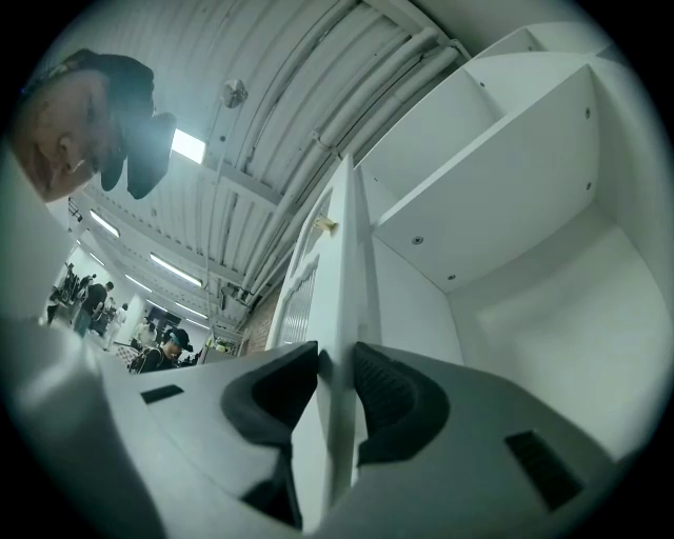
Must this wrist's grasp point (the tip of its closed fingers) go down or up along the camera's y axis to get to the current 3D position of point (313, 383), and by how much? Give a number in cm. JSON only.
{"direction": "down", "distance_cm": 2.6}

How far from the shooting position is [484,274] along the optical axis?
23.3 cm

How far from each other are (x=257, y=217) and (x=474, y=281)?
1974 millimetres

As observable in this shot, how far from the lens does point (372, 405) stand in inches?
2.86

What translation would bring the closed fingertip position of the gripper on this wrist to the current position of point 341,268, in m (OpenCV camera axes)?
(0.011, -0.053, 0.024)

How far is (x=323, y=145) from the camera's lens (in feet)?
2.630

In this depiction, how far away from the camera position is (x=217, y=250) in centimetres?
218.0

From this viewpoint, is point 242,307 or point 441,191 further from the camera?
point 242,307

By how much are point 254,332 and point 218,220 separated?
163.9 cm

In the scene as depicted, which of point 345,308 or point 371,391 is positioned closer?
point 371,391

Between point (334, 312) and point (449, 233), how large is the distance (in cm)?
17.7

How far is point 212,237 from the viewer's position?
6.446 ft

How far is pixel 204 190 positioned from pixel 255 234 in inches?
32.10

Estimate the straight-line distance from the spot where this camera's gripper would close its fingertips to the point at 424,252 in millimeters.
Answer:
182

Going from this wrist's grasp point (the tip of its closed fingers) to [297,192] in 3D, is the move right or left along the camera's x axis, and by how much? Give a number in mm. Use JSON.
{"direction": "left", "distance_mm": 276}

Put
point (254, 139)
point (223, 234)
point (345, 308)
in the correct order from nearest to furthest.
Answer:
point (345, 308) < point (254, 139) < point (223, 234)

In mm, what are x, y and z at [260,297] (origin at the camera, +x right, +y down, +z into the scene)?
(-1478, 558, 2892)

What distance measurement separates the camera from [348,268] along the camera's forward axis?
0.131m

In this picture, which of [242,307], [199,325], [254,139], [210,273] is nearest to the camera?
[254,139]

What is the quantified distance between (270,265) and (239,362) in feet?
5.948

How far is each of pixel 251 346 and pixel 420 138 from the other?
2.556 m

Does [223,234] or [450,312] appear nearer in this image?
[450,312]

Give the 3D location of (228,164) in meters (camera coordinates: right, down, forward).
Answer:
(-1.036, -0.991, 1.182)

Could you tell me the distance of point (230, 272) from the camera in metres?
2.553

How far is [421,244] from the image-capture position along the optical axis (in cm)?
19.8

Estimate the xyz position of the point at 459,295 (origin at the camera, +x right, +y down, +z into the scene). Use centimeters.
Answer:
(23.9, 5.2, 26.4)

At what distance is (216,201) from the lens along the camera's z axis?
59.49 inches
